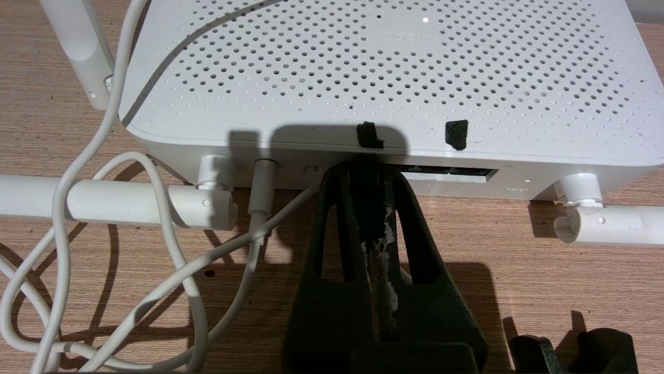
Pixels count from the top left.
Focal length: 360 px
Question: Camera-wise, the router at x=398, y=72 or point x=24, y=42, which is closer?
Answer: The router at x=398, y=72.

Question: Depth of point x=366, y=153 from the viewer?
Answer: Around 0.118 m.

